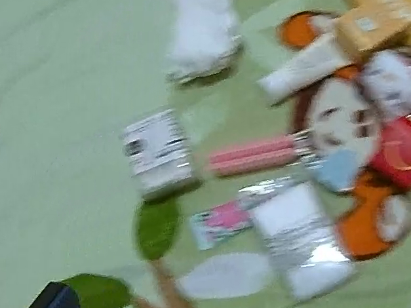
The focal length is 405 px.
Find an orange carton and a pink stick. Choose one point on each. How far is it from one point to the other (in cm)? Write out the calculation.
Orange carton: at (378, 19), depth ≈ 37.7 cm
Pink stick: at (251, 160), depth ≈ 38.4 cm
Difference across the image ≈ 19.2 cm
Depth difference = 38.4 - 37.7 = 0.7 cm
Total distance = sqrt(difference across the image^2 + depth difference^2) = sqrt(19.2^2 + 0.7^2) = 19.2 cm
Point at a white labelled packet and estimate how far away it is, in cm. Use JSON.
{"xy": [157, 154], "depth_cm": 37.6}
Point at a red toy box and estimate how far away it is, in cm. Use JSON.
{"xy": [409, 147], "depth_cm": 34.8}
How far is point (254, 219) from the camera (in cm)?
36.3
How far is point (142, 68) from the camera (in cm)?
43.6
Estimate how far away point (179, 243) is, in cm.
38.4
